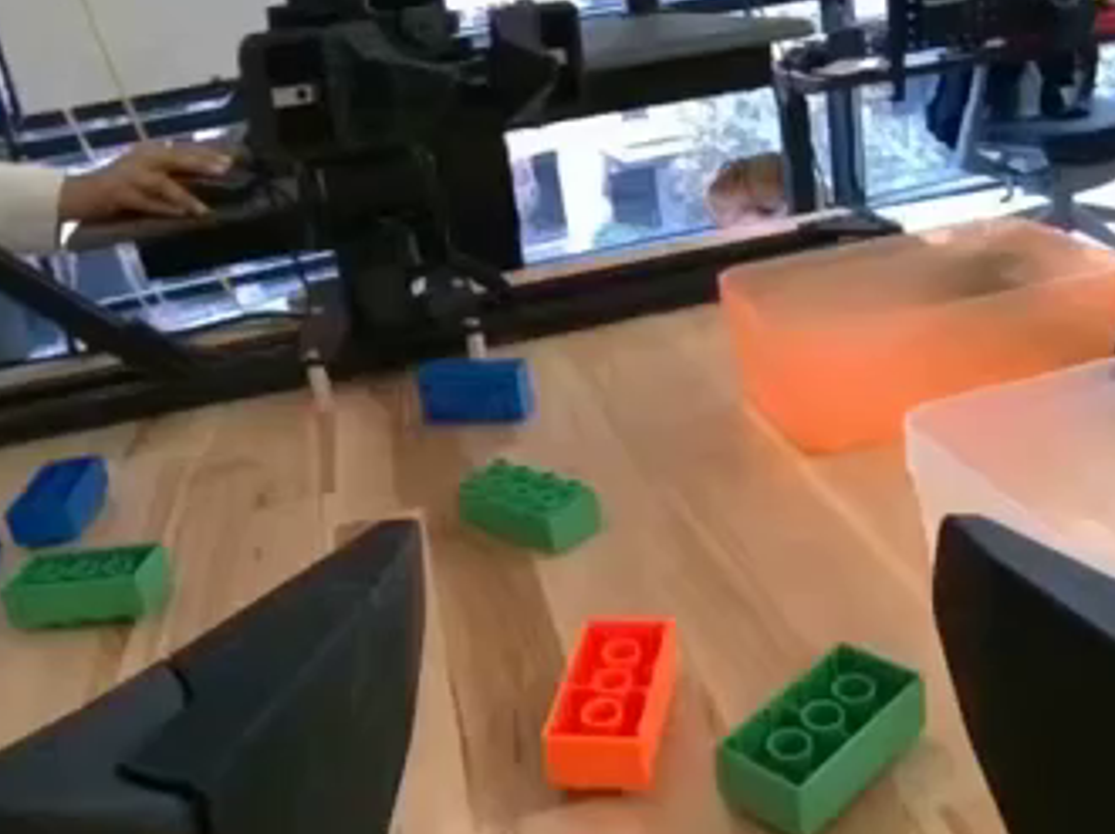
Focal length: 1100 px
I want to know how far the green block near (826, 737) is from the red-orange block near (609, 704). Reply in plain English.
I'd say 70 millimeters.

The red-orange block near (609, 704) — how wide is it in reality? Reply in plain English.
35 millimeters, roughly.

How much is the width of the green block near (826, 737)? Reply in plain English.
36 millimeters or so.

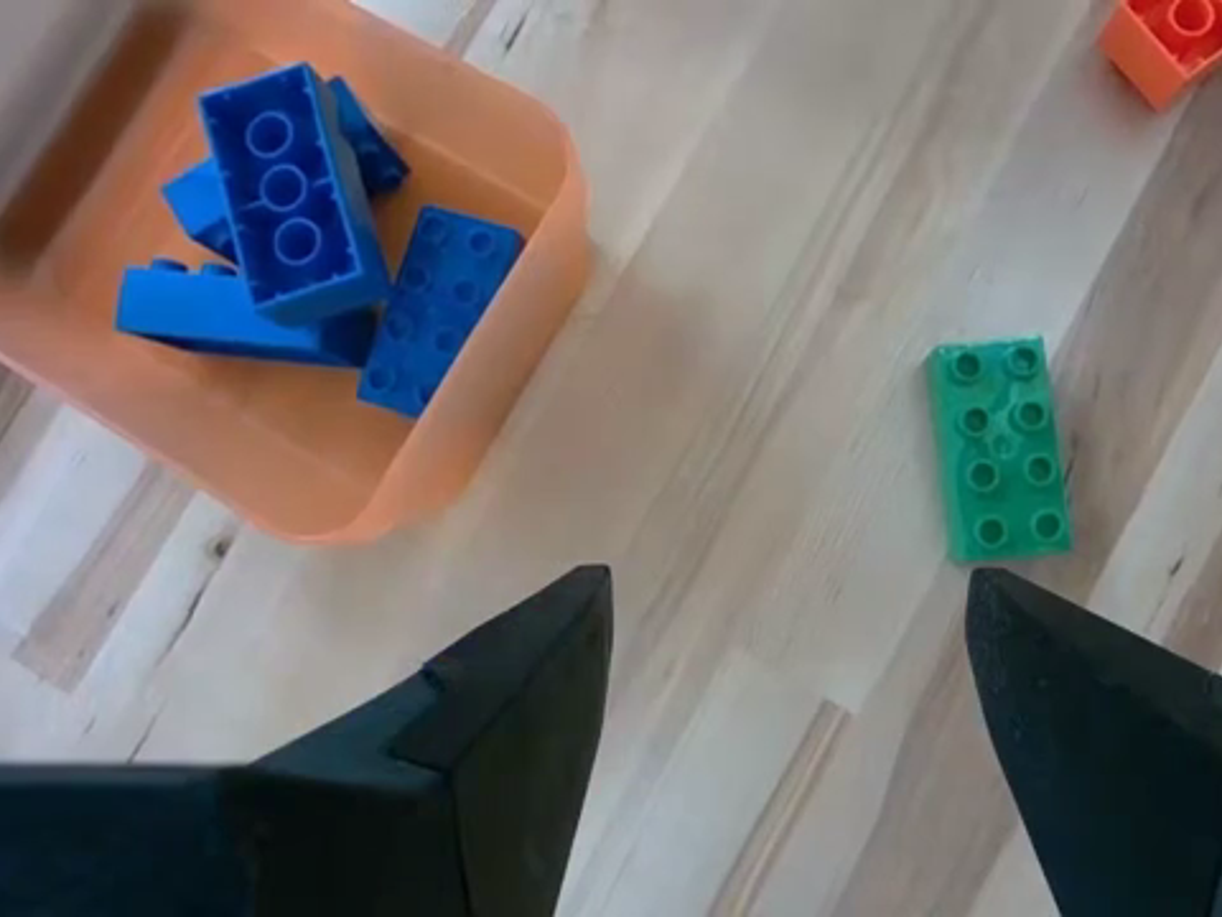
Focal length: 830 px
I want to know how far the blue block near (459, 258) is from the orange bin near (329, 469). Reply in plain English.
I'd say 82 millimeters.

